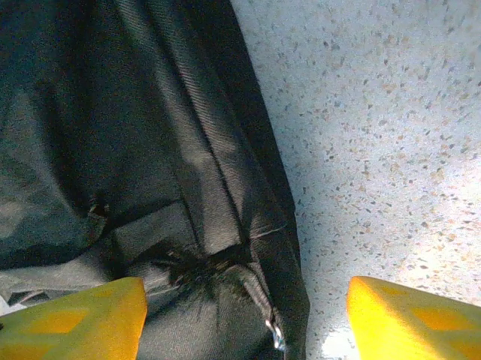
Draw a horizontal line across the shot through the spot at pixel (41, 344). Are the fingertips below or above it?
In the shot, the fingertips are above the spot at pixel (41, 344).

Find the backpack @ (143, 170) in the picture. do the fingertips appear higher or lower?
In the picture, the fingertips appear lower than the backpack @ (143, 170).

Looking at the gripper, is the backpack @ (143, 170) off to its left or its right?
Should be left.

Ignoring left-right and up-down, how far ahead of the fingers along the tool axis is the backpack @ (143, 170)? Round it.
Roughly 9 centimetres ahead of the tips.

